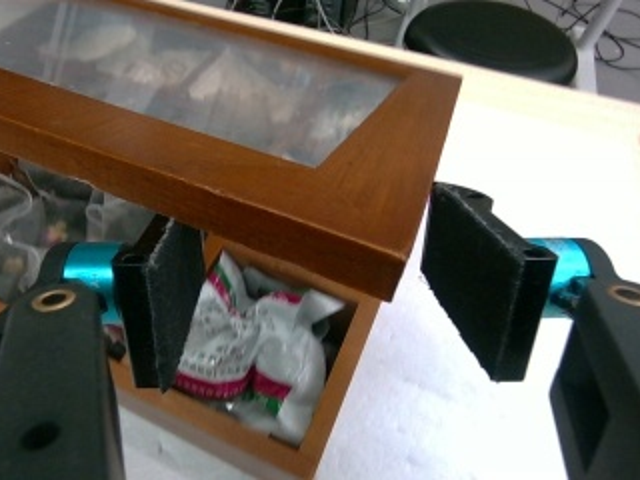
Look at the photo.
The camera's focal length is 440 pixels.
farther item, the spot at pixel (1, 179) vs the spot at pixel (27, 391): the spot at pixel (1, 179)
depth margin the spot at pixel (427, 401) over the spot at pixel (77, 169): 9 centimeters
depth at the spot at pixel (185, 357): 14 centimeters
